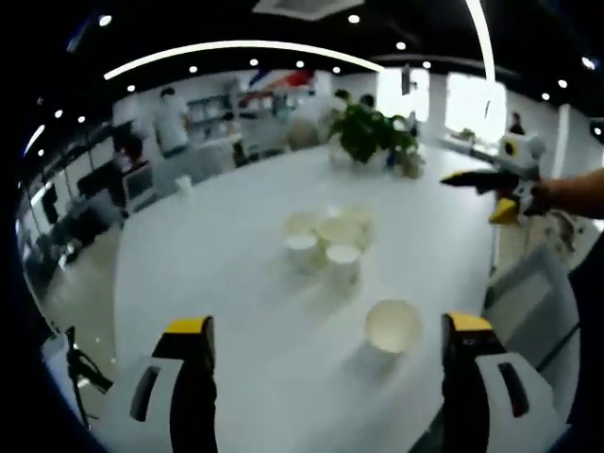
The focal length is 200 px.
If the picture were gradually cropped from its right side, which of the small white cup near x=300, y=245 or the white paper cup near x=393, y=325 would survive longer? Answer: the small white cup
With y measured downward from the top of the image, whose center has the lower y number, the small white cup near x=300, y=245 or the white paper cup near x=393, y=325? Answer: the small white cup
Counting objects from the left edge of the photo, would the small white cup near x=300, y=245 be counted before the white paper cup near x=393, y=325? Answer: yes
